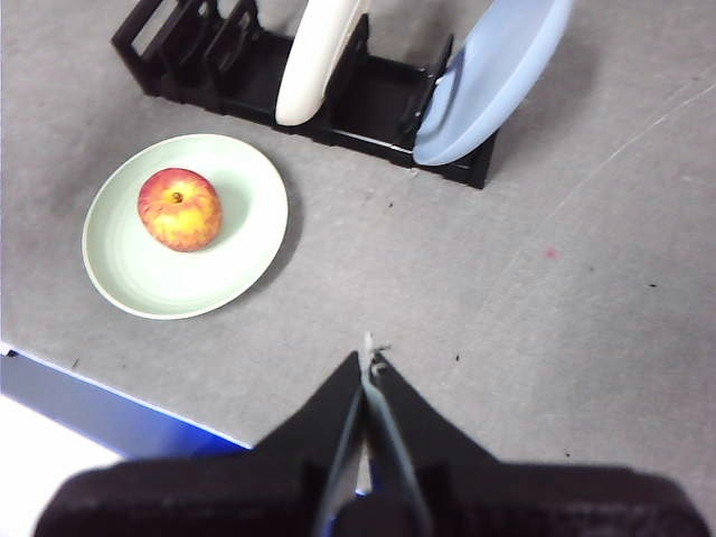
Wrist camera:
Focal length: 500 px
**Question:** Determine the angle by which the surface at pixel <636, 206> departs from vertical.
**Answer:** 90 degrees

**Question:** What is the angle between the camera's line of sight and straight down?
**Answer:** 23 degrees

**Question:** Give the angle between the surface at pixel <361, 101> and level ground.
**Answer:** 2 degrees

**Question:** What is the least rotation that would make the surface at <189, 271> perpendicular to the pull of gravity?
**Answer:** 4 degrees

